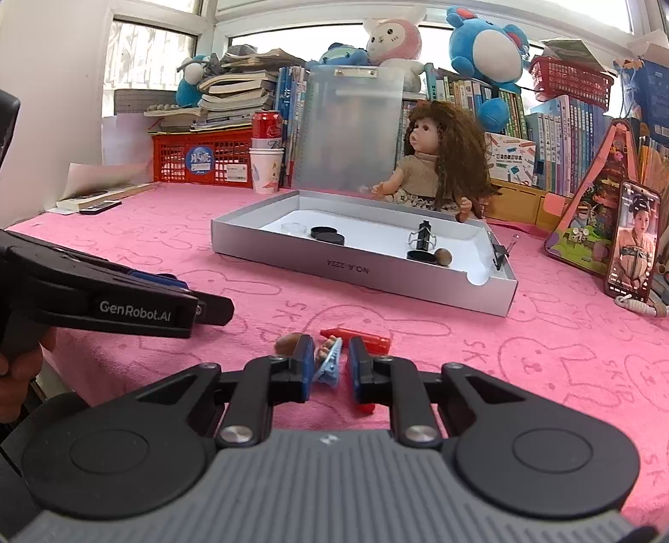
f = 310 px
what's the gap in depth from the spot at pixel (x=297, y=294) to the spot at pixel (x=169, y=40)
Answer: 466 millimetres
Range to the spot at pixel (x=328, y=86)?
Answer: 637 millimetres
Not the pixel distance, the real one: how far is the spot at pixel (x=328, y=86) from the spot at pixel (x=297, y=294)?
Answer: 582 millimetres
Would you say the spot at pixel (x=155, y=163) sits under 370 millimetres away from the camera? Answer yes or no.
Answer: No
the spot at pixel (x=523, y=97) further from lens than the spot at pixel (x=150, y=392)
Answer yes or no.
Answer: Yes
